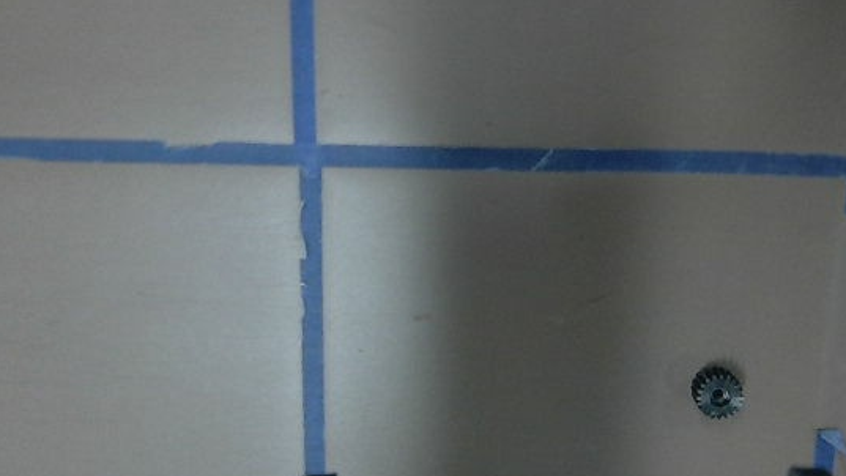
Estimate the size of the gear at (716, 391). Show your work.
True span ≈ 2.5 cm
Edges: (698, 373), (737, 412)
Span in the image = √((737 - 698)² + (412 - 373)²) = 55 px
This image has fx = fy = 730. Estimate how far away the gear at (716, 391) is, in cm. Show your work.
Distance from the camera = focal length · true span / span in the image = 730 · 2.5 / 55 = 33.2 cm
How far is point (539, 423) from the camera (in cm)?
34.6
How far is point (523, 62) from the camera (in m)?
0.315
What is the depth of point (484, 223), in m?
0.328
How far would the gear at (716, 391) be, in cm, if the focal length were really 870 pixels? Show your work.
Distance from the camera = focal length · true span / span in the image = 870 · 2.5 / 55 = 39.5 cm
